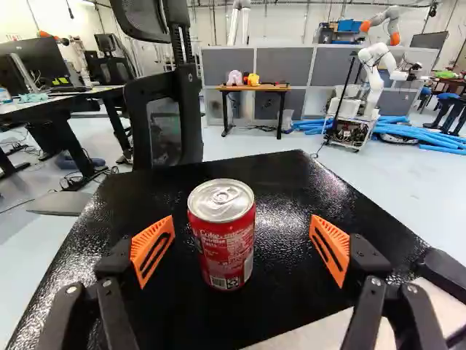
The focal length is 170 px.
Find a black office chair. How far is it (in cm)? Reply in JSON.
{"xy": [168, 109], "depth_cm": 51.8}
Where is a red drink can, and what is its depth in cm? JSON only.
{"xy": [224, 244], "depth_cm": 13.5}
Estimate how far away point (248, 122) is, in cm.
321.8
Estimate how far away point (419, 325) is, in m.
0.08
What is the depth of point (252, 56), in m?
2.56
